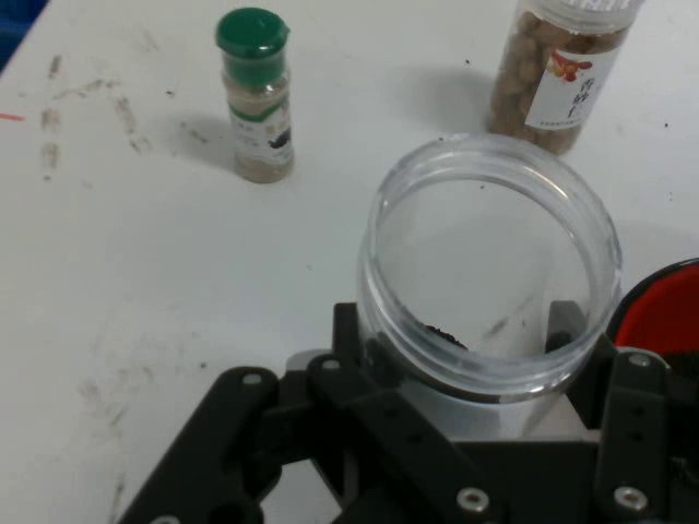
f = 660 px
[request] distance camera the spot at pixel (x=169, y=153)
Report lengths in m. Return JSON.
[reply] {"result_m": 0.424}
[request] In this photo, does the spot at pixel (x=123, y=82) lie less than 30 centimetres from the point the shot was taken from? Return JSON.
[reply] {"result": false}
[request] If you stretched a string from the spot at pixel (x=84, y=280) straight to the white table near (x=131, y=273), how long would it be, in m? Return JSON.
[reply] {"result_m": 0.026}
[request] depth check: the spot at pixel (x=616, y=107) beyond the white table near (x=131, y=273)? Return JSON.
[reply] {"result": true}
